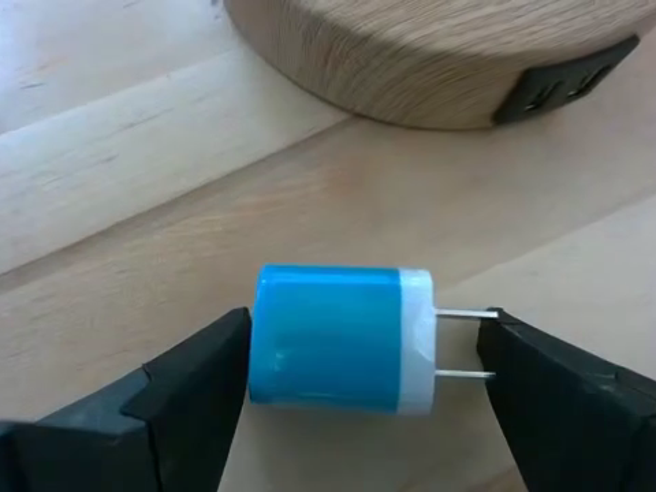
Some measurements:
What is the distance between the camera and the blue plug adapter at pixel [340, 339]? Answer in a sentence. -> In this image, the depth of the blue plug adapter at pixel [340, 339] is roughly 8.0 cm.
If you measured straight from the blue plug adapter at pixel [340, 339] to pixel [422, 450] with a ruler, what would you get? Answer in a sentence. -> The Euclidean distance from the blue plug adapter at pixel [340, 339] to pixel [422, 450] measures 3.5 cm.
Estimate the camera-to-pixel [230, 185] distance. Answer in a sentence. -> The camera is separated from pixel [230, 185] by 10.8 cm.
